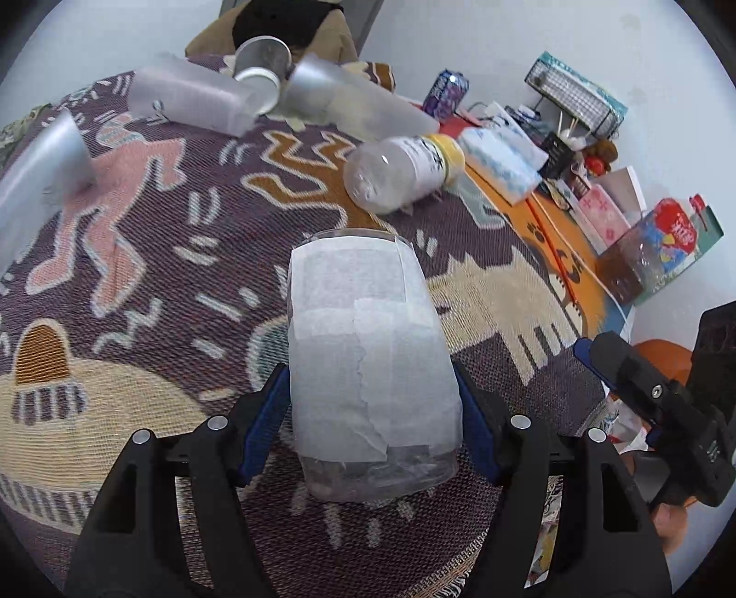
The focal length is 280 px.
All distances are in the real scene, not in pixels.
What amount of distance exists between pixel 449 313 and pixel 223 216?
190mm

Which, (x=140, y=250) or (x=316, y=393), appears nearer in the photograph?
(x=316, y=393)

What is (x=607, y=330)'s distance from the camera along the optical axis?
34.4 centimetres

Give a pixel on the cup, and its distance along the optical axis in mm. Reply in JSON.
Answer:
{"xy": [368, 359], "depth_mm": 89}

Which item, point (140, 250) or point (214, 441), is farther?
point (140, 250)

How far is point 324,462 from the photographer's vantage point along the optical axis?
8.0 centimetres

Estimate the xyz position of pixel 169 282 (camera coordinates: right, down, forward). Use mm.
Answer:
(-127, -8, 148)

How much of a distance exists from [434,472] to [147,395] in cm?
14.5

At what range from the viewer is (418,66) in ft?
3.326

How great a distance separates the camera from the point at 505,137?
1.196 ft

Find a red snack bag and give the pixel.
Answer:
[671,234]

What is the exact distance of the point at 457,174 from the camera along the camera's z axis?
0.272 m

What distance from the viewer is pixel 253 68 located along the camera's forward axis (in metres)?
0.230

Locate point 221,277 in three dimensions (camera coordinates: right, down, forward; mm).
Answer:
(-94, -11, 164)

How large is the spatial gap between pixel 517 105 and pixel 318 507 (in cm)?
112.2

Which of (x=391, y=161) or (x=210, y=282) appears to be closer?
(x=210, y=282)

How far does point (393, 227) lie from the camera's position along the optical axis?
0.805 ft

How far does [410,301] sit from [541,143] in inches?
29.69

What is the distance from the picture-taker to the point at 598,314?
1.150 feet
